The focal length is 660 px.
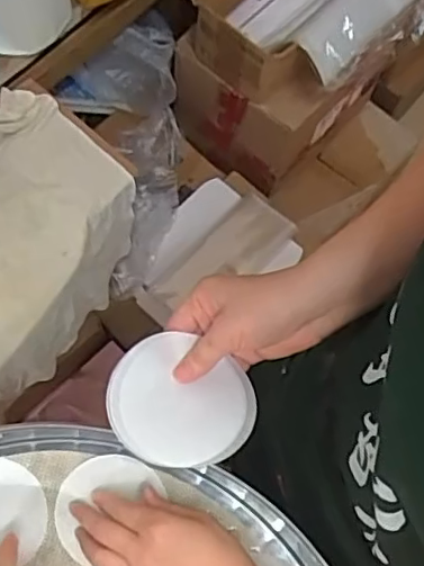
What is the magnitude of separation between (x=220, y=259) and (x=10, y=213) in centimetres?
48.6

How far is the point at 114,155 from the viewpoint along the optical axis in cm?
93.1

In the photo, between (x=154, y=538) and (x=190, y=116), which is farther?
(x=190, y=116)

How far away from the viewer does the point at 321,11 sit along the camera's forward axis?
1.076 m

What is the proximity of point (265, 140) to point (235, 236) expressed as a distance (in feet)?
0.634

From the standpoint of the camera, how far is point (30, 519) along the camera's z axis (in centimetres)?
54.3

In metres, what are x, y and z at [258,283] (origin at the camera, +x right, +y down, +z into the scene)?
(0.031, 0.000, 0.455)

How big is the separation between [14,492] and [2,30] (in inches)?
25.88

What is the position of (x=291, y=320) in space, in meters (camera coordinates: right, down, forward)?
(0.053, 0.025, 0.445)

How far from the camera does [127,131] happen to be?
51.71 inches

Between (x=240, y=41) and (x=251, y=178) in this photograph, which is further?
(x=251, y=178)

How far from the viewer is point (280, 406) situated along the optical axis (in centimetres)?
59.3

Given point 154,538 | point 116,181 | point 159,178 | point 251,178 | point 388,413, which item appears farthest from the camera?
point 251,178

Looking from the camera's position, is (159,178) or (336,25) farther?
(159,178)

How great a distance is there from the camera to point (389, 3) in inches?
42.35

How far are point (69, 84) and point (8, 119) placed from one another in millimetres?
376

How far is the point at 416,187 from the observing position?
0.447 meters

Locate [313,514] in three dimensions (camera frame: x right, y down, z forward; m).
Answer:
(0.088, 0.204, 0.571)

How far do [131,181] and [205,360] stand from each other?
0.538 meters

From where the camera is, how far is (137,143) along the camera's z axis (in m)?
1.338

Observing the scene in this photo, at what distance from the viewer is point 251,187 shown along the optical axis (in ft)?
4.392

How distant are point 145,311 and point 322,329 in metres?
0.781

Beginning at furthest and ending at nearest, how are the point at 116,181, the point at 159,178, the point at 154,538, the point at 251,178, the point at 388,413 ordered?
the point at 251,178
the point at 159,178
the point at 116,181
the point at 154,538
the point at 388,413
